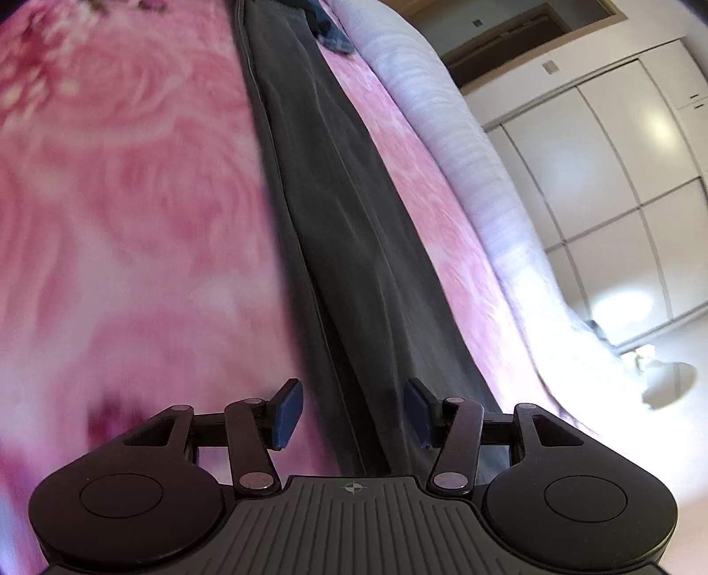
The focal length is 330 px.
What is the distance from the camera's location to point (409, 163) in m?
0.513

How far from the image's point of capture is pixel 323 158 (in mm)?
263

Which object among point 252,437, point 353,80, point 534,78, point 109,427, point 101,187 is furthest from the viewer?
point 534,78

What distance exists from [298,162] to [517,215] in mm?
629

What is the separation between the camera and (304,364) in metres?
0.201

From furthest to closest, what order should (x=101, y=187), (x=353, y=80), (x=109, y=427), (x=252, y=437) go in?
1. (x=353, y=80)
2. (x=101, y=187)
3. (x=109, y=427)
4. (x=252, y=437)

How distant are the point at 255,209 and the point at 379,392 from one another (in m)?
0.149

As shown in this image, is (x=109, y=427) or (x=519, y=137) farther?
(x=519, y=137)

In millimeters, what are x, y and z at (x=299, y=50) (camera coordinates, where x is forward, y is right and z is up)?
(332, -66, 333)

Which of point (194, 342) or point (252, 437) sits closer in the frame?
point (252, 437)

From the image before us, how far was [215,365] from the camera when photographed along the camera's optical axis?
6.09 inches

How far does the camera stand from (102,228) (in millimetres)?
128

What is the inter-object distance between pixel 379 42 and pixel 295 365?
0.846 metres

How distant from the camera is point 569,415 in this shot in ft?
2.419

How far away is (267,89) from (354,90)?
0.870 ft

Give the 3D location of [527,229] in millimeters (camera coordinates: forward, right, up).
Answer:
(708, 437, 185)

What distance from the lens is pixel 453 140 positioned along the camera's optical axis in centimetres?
66.7

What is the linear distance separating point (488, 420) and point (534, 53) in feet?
7.173

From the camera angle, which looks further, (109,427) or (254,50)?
(254,50)

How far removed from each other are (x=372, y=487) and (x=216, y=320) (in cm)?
13.5

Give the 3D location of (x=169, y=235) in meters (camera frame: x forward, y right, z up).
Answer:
(0.160, -0.099, 0.038)

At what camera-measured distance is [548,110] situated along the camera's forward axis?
55.09 inches

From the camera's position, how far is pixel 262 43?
0.923 ft
